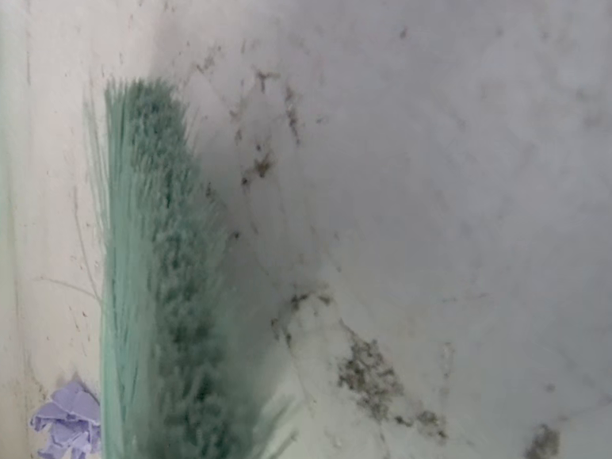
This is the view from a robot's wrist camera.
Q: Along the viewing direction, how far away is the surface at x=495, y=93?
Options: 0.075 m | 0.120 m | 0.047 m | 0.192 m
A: 0.120 m
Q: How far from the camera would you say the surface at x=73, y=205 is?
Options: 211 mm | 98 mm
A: 211 mm
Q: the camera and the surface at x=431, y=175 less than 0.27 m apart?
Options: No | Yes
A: Yes
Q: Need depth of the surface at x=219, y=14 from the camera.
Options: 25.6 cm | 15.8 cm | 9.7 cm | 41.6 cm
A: 15.8 cm
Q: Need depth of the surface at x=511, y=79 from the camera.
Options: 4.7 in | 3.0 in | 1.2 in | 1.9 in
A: 4.7 in
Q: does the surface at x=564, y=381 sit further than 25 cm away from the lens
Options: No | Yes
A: No
